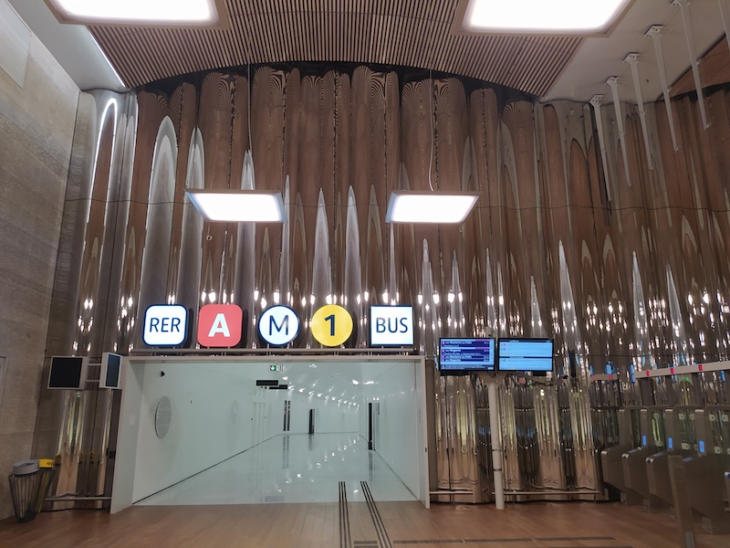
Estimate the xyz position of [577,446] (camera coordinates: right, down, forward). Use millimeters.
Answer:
(3142, 2547, 7648)

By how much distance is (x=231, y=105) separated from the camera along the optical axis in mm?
8938

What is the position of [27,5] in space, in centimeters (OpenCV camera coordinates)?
(-444, -354, 680)

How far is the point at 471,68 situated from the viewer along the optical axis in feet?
29.0

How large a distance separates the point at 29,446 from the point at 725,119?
1104cm

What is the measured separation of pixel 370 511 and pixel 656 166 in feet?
22.8

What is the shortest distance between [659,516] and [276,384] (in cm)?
1171

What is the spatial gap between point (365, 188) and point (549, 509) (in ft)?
18.0

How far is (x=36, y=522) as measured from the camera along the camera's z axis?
644 centimetres

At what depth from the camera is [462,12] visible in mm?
3084

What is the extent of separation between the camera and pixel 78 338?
25.1ft

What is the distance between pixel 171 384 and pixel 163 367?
572 mm

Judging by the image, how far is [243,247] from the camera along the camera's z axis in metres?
8.18

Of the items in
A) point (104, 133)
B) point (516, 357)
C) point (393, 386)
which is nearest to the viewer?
point (516, 357)

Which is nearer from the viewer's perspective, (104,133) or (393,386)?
(104,133)

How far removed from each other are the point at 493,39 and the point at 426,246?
11.0 feet

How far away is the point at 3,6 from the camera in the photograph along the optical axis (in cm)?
678

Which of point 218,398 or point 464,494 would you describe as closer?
point 464,494

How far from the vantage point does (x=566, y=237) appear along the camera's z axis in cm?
842

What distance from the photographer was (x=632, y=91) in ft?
28.6

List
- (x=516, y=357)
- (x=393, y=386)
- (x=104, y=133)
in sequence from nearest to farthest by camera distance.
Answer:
1. (x=516, y=357)
2. (x=104, y=133)
3. (x=393, y=386)

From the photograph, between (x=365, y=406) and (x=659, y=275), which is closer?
(x=659, y=275)

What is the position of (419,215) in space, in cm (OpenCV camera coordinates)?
(63, -68, 595)
